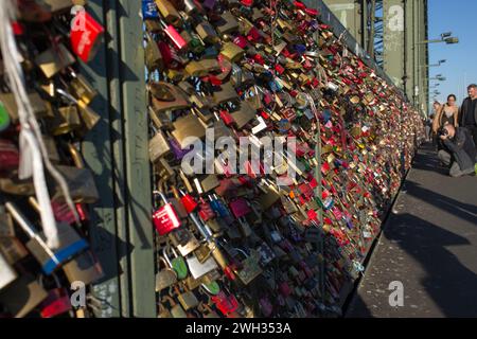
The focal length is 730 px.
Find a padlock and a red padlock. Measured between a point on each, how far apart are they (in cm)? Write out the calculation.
Padlock: pixel (42, 248), depth ≈ 63.2 cm
Red padlock: pixel (85, 35), depth ≈ 66.2 cm
Difference across the image ≈ 19.3 cm
Depth difference = 66.2 - 63.2 = 3.0 cm
Distance = √(difference across the image² + depth difference²) = √(19.3² + 3.0²) = 19.5 cm
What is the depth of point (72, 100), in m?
0.662
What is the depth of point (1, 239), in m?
0.606
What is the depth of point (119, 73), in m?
0.725
